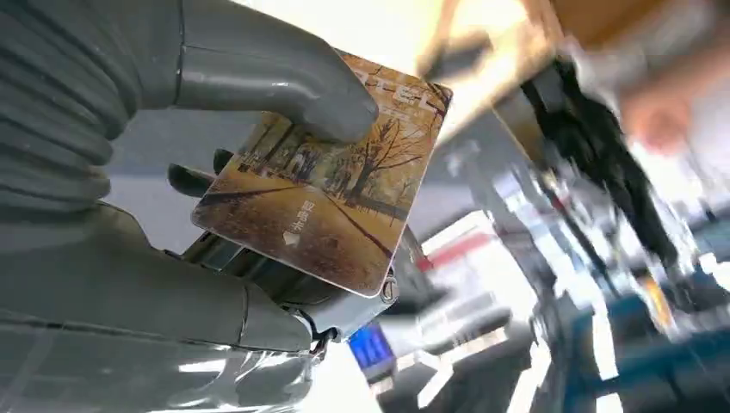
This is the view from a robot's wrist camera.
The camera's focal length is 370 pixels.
Q1. Please tell me the depth of point (413, 66) as seen from the camera.
A1. about 1.3 feet

Q2. Please tell me the depth of point (605, 186) as seen from the camera.
A2. about 5.5 feet

Q3. Please tell me the depth of point (614, 194) as seen from the camera.
A3. about 5.5 feet

Q4. Please tell me the depth of point (611, 229) as seen from the camera.
A4. about 5.1 feet

Q5. Please tell me the depth of point (682, 307) as seen from the camera.
A5. about 5.3 feet

Q6. Quick check: how far is point (605, 186) from point (413, 66)?
A6. about 5.4 feet

